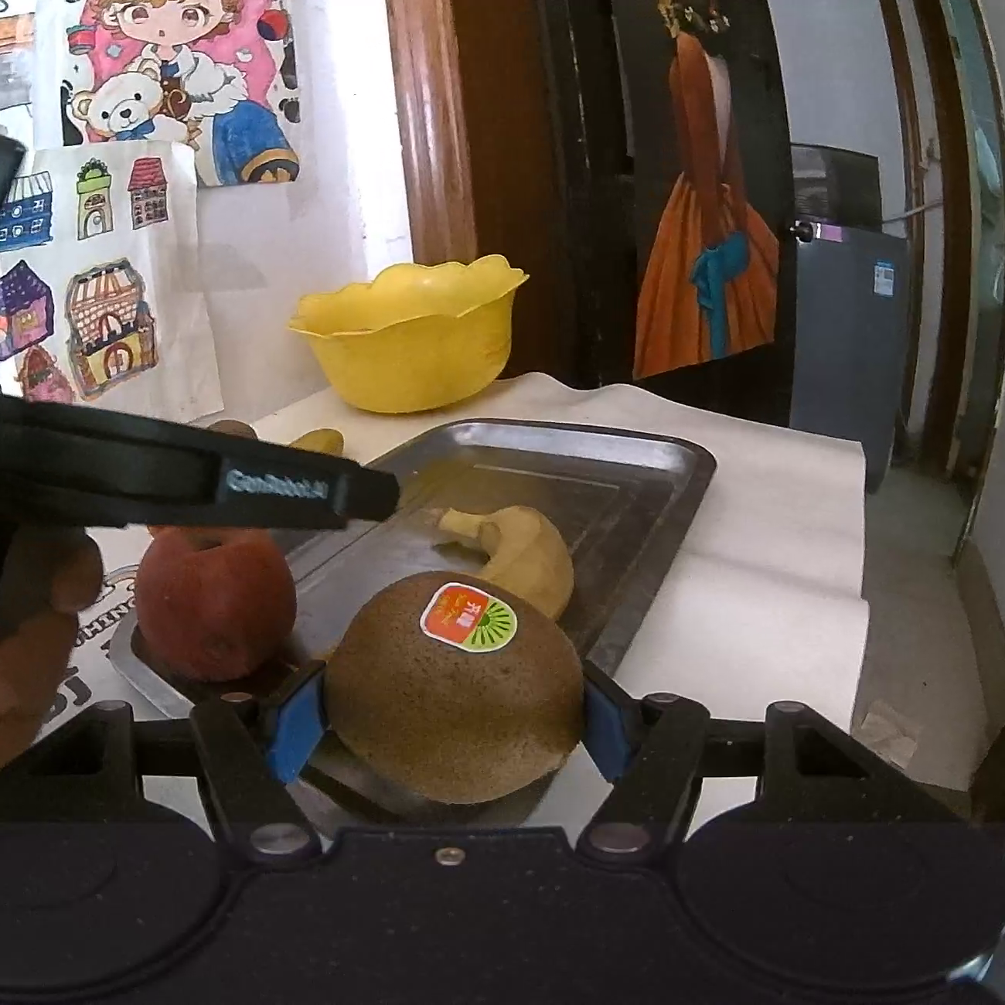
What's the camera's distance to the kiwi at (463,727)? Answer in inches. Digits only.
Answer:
4.2
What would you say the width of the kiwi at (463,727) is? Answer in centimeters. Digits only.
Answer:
5.4
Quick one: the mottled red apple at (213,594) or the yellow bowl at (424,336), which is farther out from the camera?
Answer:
yellow bowl
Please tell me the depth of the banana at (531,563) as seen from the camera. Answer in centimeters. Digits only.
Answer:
21.7
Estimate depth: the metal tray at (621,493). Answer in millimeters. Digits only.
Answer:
321
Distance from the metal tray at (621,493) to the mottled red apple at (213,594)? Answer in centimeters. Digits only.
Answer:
22.7
